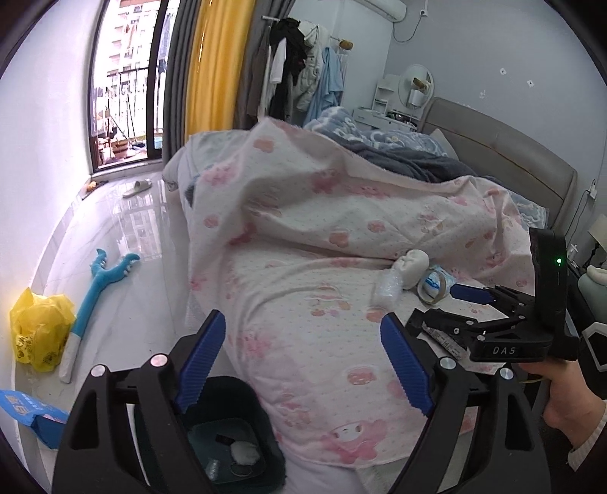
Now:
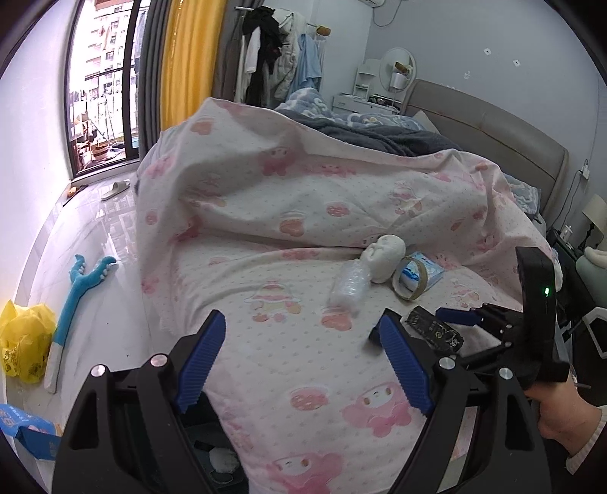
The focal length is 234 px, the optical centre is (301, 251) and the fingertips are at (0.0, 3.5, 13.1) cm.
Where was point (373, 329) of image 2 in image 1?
[406, 324]
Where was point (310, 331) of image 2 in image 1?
[359, 324]
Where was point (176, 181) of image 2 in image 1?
[241, 191]
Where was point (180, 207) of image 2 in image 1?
[240, 214]
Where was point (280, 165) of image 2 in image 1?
[328, 185]
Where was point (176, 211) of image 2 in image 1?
[237, 218]
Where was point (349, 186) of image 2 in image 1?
[386, 207]
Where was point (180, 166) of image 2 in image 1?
[245, 178]
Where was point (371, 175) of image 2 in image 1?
[403, 198]
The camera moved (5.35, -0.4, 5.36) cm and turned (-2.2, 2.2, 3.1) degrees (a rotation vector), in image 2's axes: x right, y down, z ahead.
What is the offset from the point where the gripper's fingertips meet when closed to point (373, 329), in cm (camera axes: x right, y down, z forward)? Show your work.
In image 1: (406, 324)
Lens distortion: too large to triangulate
Estimated depth: about 20.2 cm
Right of the camera: about 6.7 cm
Down from the camera: about 7.2 cm
From the fingertips = (right, down, depth) - fingertips = (6.7, 7.2, 20.2) - (0.0, 3.5, 13.1) = (6.7, 3.7, 7.1) cm
Between the fingers? no
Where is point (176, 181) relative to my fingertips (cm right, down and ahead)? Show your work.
In image 1: (241, 191)
Lens distortion: too large to triangulate
Estimated depth: about 24.2 cm
Right of the camera: about -15.0 cm
Down from the camera: about -8.5 cm
From the fingertips = (right, down, depth) - fingertips = (-15.0, -8.5, 24.2) - (0.0, 3.5, 13.1) = (-15.0, -12.0, 11.1) cm
Between the fingers? no
